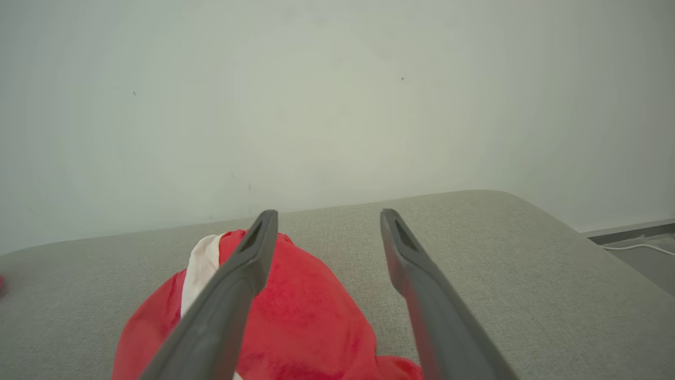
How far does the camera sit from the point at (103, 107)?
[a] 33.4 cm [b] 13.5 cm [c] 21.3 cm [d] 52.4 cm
[d]

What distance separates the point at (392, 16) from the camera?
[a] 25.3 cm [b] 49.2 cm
[b]

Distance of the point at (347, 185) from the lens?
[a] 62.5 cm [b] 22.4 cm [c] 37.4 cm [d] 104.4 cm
[a]

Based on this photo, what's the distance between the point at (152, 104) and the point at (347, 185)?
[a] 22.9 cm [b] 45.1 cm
[b]

